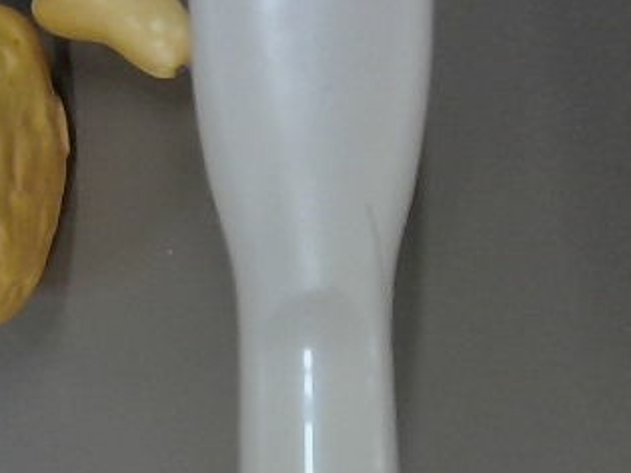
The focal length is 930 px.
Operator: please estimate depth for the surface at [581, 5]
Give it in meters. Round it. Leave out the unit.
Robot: 0.22
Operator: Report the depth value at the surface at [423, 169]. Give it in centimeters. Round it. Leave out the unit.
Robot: 24
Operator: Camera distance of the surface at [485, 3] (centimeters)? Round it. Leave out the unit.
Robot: 23
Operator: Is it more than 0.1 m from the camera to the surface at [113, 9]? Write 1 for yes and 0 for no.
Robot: 1
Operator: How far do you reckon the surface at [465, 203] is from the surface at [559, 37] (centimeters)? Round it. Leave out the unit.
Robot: 4
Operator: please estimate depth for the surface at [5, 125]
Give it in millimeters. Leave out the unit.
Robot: 239
